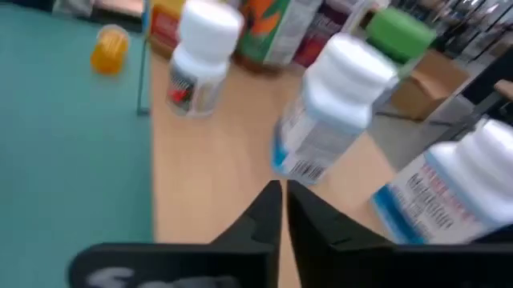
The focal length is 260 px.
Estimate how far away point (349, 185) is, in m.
0.199
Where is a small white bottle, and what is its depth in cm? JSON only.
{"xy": [325, 120], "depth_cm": 13.7}
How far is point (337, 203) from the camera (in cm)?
18.1
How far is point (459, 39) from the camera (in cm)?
433.3
